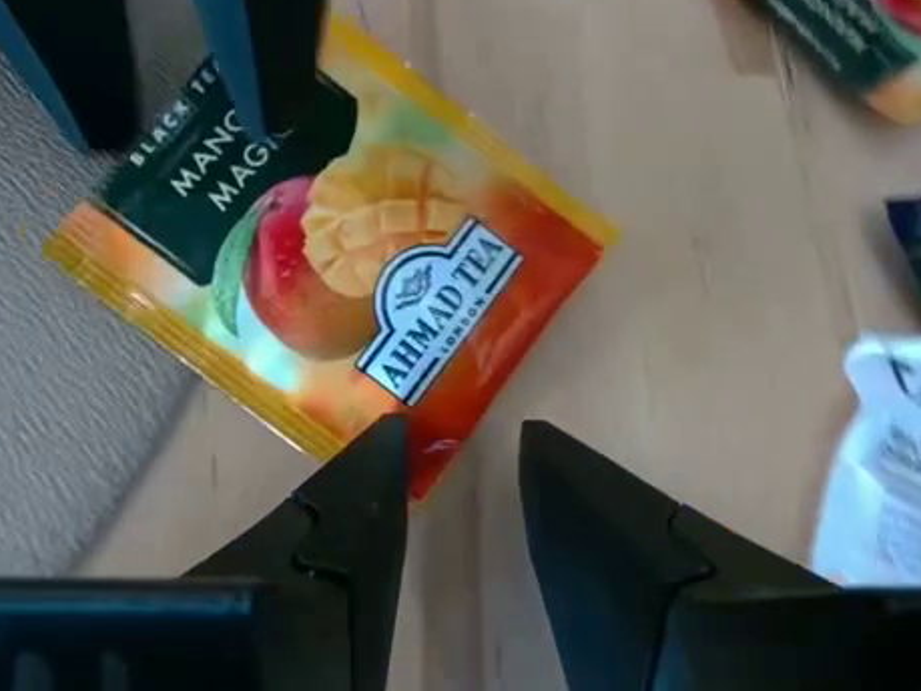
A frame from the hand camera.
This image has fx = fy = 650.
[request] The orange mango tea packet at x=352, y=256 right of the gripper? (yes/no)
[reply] no
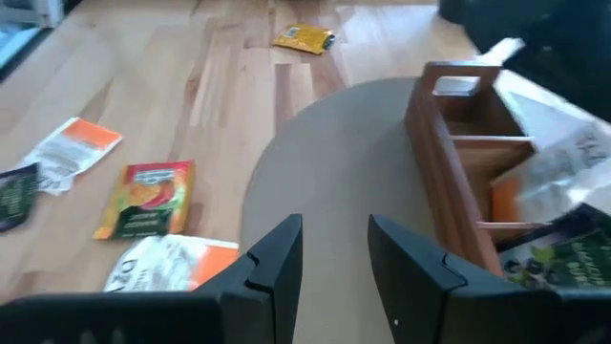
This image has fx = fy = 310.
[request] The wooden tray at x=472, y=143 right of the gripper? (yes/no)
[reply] yes
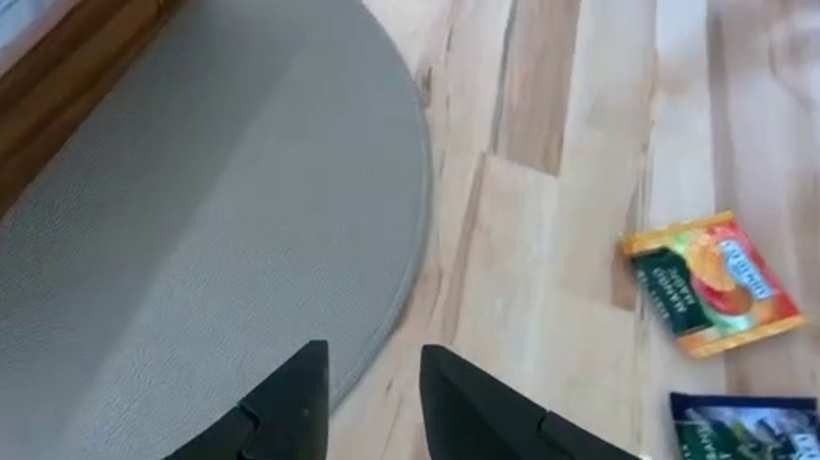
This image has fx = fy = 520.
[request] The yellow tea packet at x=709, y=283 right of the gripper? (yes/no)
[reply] yes
